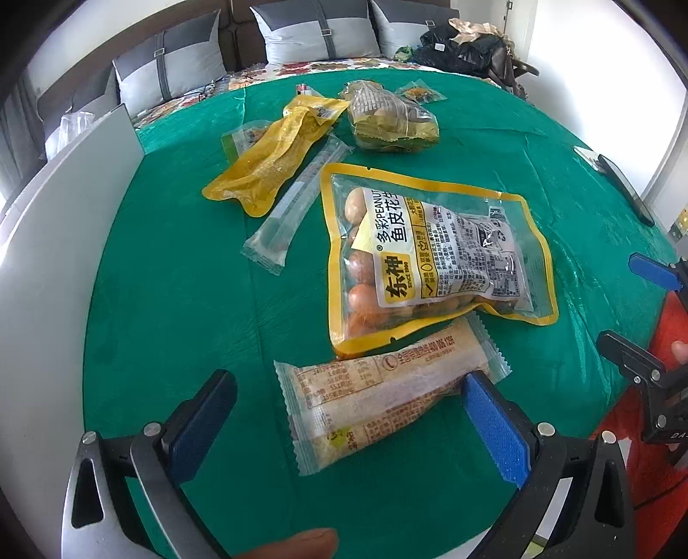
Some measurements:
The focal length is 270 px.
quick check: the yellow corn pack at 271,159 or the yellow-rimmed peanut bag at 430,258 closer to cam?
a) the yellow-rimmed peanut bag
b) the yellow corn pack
a)

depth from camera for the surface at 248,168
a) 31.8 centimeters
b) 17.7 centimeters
b)

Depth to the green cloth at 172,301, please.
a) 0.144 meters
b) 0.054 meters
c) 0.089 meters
a)

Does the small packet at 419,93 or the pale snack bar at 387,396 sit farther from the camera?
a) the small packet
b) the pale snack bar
a)

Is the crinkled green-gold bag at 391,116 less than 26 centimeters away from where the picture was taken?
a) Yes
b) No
a)

